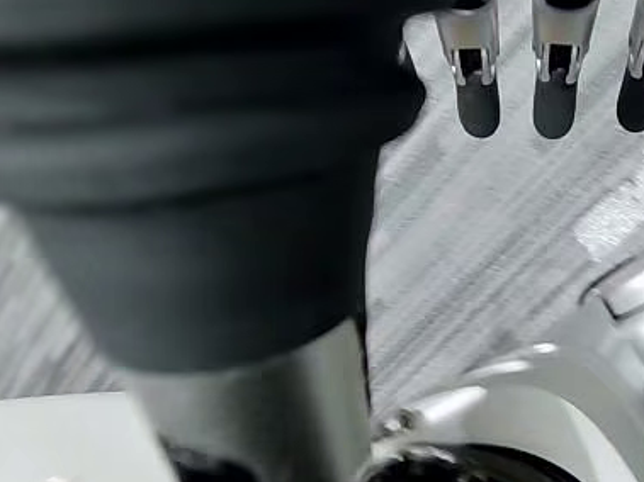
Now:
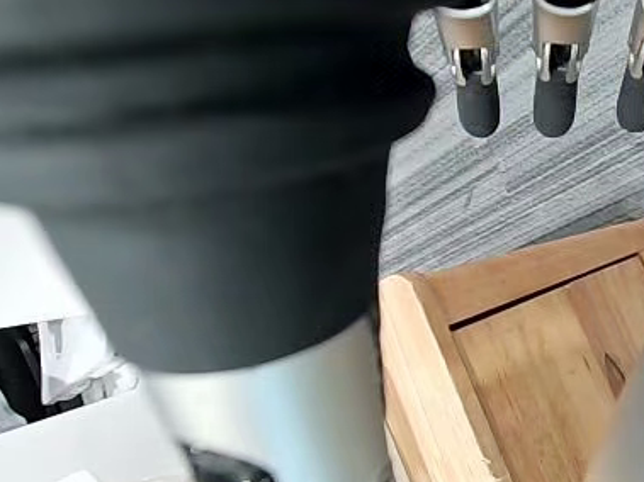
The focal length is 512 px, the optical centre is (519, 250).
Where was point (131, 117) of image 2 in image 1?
on the gripper
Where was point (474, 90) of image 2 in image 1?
on the gripper
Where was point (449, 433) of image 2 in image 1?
out of view
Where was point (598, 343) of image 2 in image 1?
out of view
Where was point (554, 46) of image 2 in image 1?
on the gripper
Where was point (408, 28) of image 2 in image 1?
on the gripper
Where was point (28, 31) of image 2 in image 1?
on the gripper
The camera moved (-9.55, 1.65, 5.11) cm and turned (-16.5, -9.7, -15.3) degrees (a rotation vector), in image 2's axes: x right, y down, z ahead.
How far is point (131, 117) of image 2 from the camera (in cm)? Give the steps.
Match in image 1: it moves with the camera, so can't triangulate
Estimated depth ~ 4.4 cm
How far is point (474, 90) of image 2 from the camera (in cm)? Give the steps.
Match in image 1: it moves with the camera, so can't triangulate
Estimated depth ~ 16.5 cm
